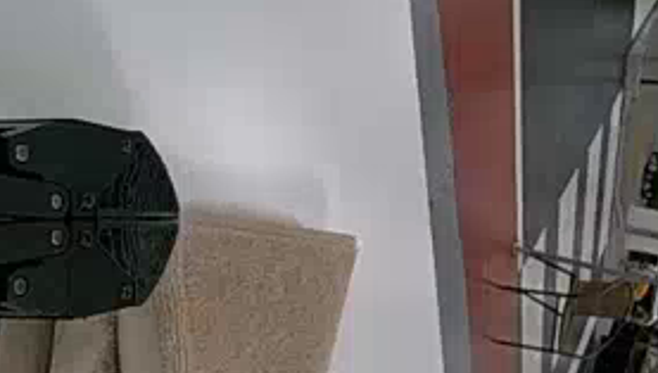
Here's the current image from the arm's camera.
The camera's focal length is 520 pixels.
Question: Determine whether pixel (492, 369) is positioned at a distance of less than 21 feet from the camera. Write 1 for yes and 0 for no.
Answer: 1

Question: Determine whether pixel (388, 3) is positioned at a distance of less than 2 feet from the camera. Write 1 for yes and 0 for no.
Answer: 1

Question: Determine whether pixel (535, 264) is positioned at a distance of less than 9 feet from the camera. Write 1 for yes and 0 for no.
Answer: 0

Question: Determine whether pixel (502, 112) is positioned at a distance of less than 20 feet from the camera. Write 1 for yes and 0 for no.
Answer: 1

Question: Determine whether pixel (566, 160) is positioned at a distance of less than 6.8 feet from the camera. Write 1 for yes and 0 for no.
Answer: 0

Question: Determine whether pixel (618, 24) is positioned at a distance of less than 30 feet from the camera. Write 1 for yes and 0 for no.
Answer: 1

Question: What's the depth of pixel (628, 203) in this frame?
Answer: I'd say 23.7 feet.

